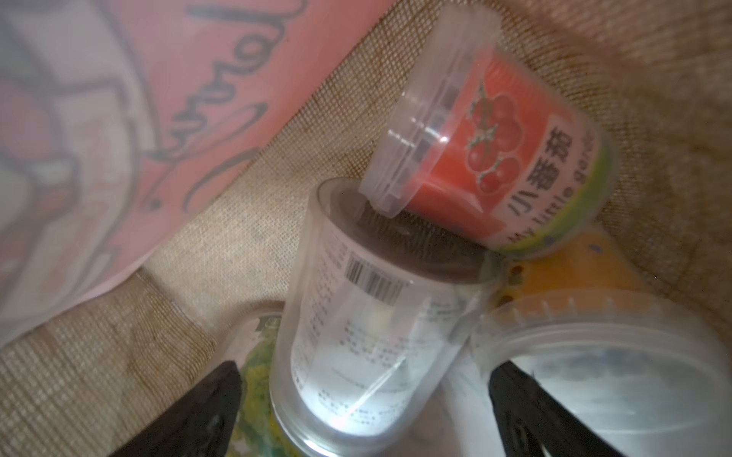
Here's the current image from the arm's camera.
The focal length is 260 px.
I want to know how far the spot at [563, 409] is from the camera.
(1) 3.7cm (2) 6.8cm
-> (2) 6.8cm
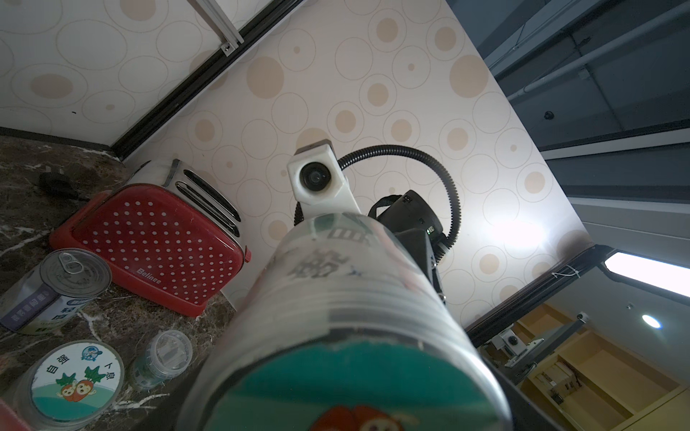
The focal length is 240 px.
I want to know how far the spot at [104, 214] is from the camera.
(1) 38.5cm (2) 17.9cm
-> (1) 38.5cm
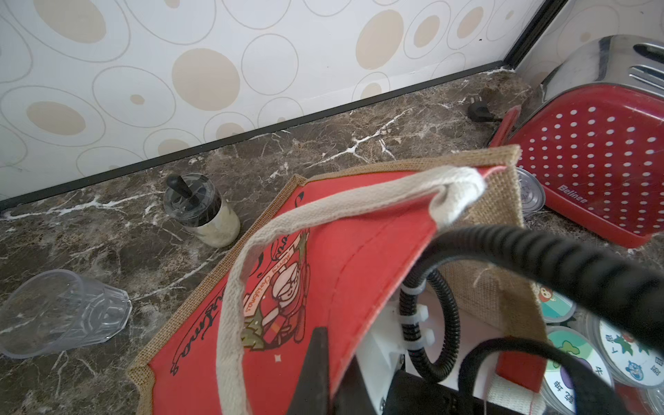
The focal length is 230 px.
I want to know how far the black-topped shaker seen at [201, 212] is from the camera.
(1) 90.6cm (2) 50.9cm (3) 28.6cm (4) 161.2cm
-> (3) 28.6cm
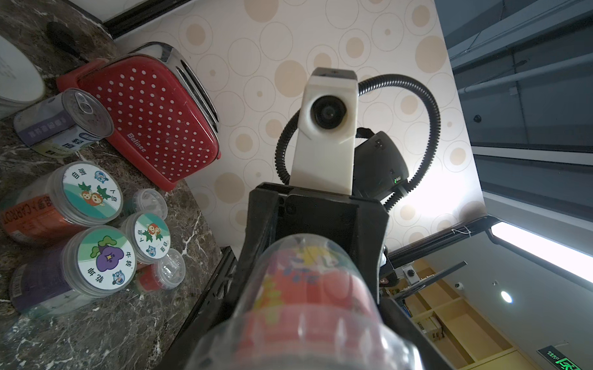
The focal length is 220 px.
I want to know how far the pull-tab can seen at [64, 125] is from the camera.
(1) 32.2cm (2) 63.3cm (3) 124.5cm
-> (1) 32.2cm
